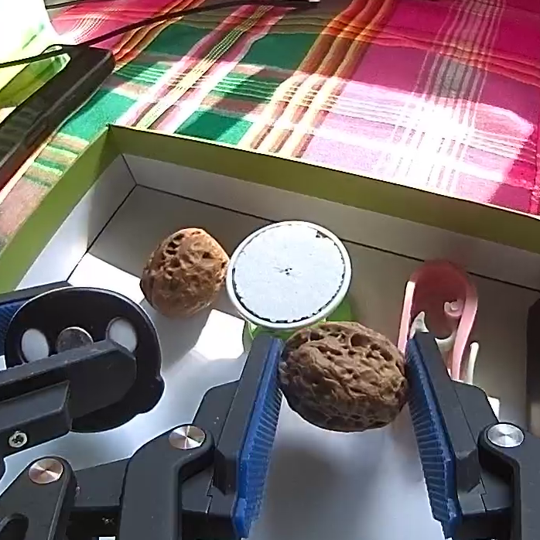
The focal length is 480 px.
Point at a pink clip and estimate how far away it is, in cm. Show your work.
Position in the image: (439, 292)
Edges: (402, 317), (472, 323)
Apparent size = sqrt((472 - 402)**2 + (323 - 317)**2) = 70 px
Real size ~ 2.0 cm
Distance from the camera = focal length * real size / apparent size = 480 * 2.0 / 70 = 13.7 cm
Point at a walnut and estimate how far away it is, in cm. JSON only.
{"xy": [340, 372], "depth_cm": 10.0}
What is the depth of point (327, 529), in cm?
11.2
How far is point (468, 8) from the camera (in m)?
0.28
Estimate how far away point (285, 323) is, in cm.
11.9
